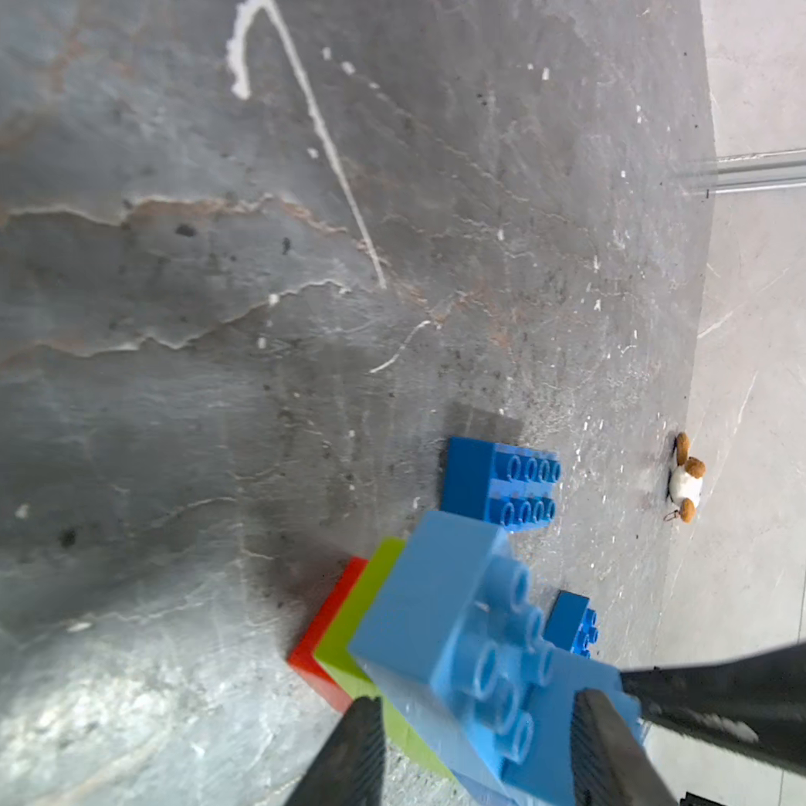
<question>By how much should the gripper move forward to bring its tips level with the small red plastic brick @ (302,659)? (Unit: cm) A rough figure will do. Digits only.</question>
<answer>3</answer>
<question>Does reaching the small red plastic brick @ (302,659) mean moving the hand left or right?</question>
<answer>left</answer>
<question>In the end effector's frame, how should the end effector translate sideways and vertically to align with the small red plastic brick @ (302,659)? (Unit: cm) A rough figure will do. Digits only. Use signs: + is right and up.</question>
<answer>[-5, -2]</answer>
